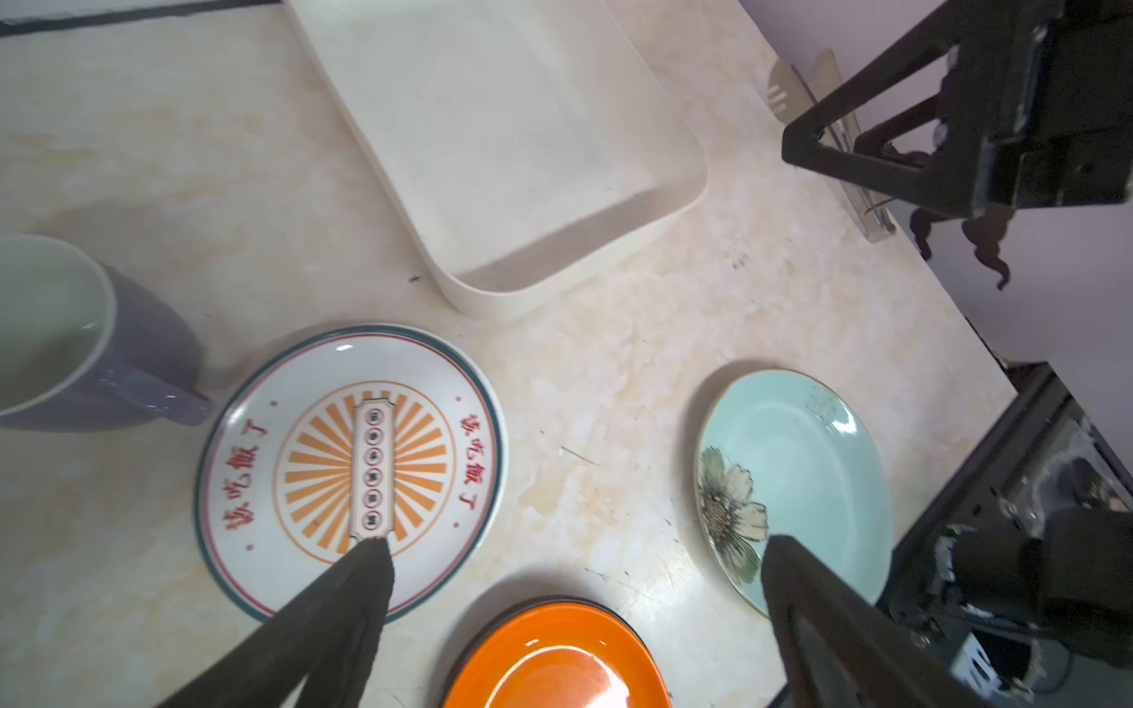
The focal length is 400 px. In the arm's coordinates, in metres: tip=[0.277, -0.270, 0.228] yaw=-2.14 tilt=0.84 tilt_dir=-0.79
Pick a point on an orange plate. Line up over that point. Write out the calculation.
Orange plate: pixel (564, 655)
Spot straight below the gripper: (495, 519)
Gap right in the picture ≈ 0.048 m
Gap up in the picture ≈ -0.079 m
Picture right, in the arm's axes = (cos(yaw), sin(yaw)) = (cos(-2.14), sin(-2.14)) = (-0.539, -0.842)
Picture up, in the arm's axes = (-sin(yaw), cos(yaw)) = (0.842, -0.539)
Move = gap right * picture right + gap up * picture up = 0.048 * (-0.539, -0.842) + (-0.079) * (0.842, -0.539) = (-0.092, 0.002) m
New position = tip + move = (0.277, -0.270) + (-0.092, 0.002) = (0.185, -0.268) m
Distance to move = sqrt((-0.092)^2 + 0.002^2) = 0.092 m
Already lined up (within 0.02 m)? 0.092 >= 0.02, so no
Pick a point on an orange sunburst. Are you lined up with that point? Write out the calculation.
Orange sunburst: pixel (313, 497)
Spot straight below the gripper: (495, 519)
Gap right in the picture ≈ -0.121 m
Gap up in the picture ≈ 0.015 m
Picture right, in the arm's axes = (cos(yaw), sin(yaw)) = (cos(-2.14), sin(-2.14)) = (-0.539, -0.842)
Picture up, in the arm's axes = (-sin(yaw), cos(yaw)) = (0.842, -0.539)
Move = gap right * picture right + gap up * picture up = -0.121 * (-0.539, -0.842) + 0.015 * (0.842, -0.539) = (0.078, 0.094) m
New position = tip + move = (0.277, -0.270) + (0.078, 0.094) = (0.355, -0.176) m
Distance to move = sqrt(0.078^2 + 0.094^2) = 0.122 m
Lined up (within 0.02 m)? 0.122 >= 0.02, so no
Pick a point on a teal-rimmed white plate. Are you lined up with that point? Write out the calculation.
Teal-rimmed white plate: pixel (788, 463)
Spot straight below the gripper: (495, 519)
Gap right in the picture ≈ 0.267 m
Gap up in the picture ≈ 0.039 m
Picture right, in the arm's axes = (cos(yaw), sin(yaw)) = (cos(-2.14), sin(-2.14)) = (-0.539, -0.842)
Picture up, in the arm's axes = (-sin(yaw), cos(yaw)) = (0.842, -0.539)
Move = gap right * picture right + gap up * picture up = 0.267 * (-0.539, -0.842) + 0.039 * (0.842, -0.539) = (-0.111, -0.246) m
New position = tip + move = (0.277, -0.270) + (-0.111, -0.246) = (0.166, -0.516) m
Distance to move = sqrt((-0.111)^2 + (-0.246)^2) = 0.270 m
Lined up (within 0.02 m)? 0.270 >= 0.02, so no
